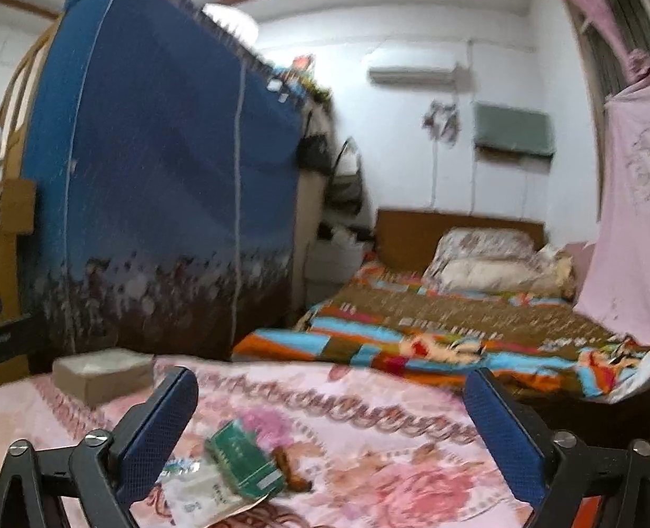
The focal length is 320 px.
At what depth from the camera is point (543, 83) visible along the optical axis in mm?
2096

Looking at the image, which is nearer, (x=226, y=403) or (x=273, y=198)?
(x=226, y=403)

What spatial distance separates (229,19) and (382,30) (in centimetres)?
206.0

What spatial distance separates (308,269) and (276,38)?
2588 mm

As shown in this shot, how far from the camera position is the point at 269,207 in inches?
65.79

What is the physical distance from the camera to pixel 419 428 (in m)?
0.271

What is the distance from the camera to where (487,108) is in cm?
227.0

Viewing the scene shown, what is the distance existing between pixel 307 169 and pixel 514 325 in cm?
159.6

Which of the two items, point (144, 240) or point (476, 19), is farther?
point (476, 19)

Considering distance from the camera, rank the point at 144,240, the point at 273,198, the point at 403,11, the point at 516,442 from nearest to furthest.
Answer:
the point at 516,442 → the point at 144,240 → the point at 273,198 → the point at 403,11

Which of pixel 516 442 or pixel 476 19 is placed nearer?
pixel 516 442

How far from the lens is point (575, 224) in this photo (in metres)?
1.736

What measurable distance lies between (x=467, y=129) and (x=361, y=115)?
0.937 meters

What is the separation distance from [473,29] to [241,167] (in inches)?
106.83

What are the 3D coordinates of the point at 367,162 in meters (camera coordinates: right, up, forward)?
(0.365, 0.880, 2.692)

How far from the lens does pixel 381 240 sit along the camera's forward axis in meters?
2.595

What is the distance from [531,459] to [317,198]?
2.538m

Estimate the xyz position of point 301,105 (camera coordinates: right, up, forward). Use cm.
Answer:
(-15.9, 105.9, 198.7)

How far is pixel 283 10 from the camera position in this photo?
2734mm

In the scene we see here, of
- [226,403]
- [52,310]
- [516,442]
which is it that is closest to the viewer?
[516,442]

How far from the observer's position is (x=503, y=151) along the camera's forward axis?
2323 millimetres

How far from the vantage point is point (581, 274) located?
158.4 cm

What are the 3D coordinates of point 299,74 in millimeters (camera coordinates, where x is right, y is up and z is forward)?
(-239, 1786, 2673)
